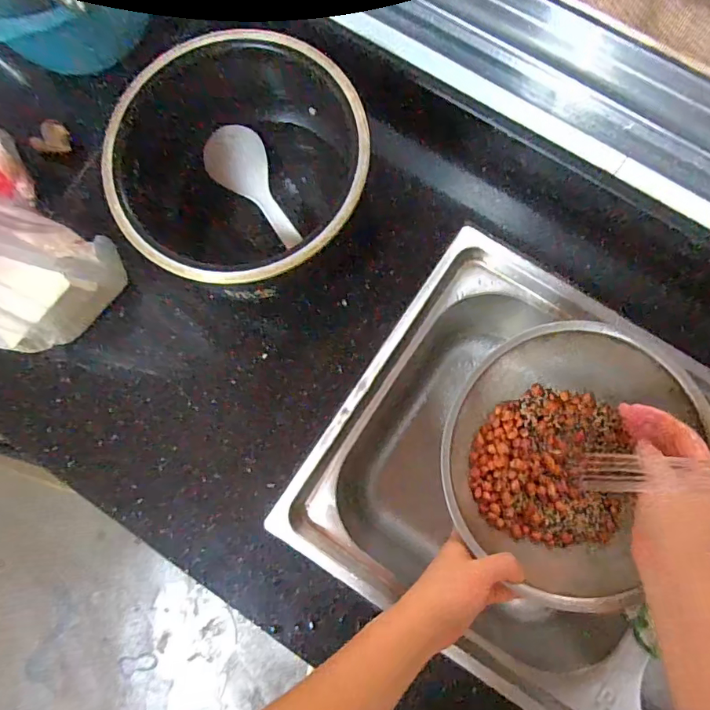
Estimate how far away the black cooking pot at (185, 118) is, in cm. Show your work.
Edges: (100, 153), (371, 153)
True size ≈ 27.6 cm
Size in pixels = 371 - 100 = 271 px
Focal length ≈ 480 px
Distance from the camera = focal length · true size / size in pixels = 480 · 27.6 / 271 = 48.9 cm
